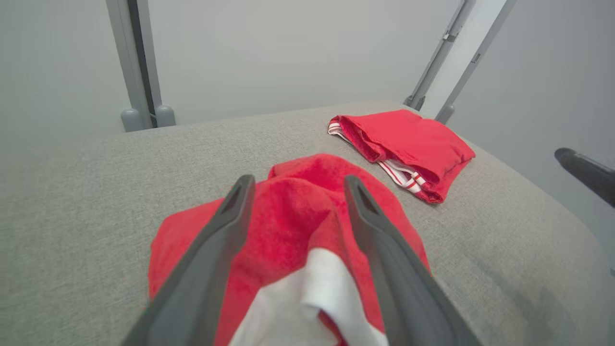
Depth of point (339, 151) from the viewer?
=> That's 33.7 cm.
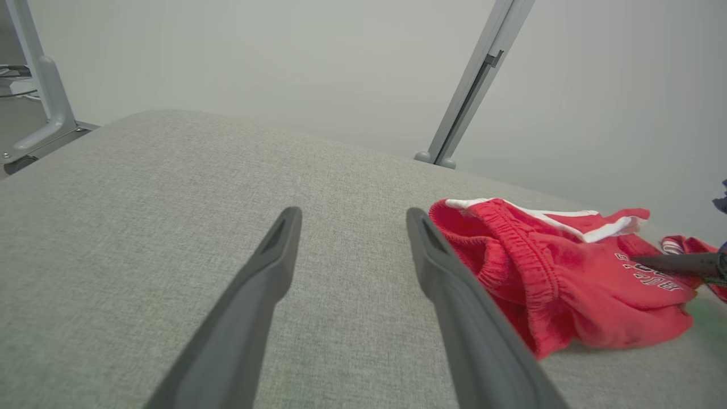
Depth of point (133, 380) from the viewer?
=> That's 13.7 cm.
